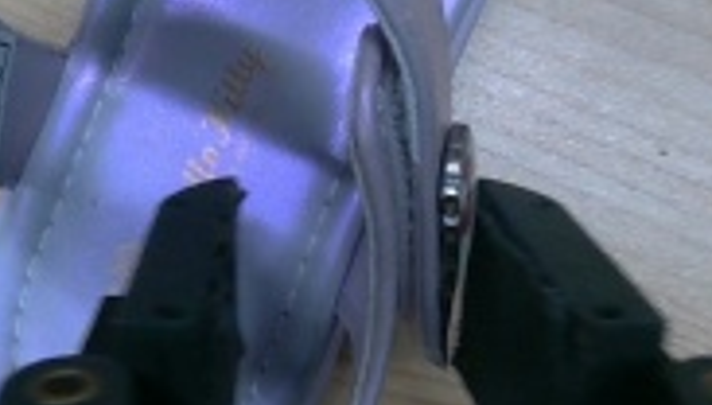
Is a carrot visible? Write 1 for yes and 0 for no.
0
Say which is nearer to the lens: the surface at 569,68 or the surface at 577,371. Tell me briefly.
Should be the surface at 577,371.
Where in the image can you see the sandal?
103,99
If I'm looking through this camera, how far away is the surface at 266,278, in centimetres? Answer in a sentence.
Its depth is about 11.1 cm.
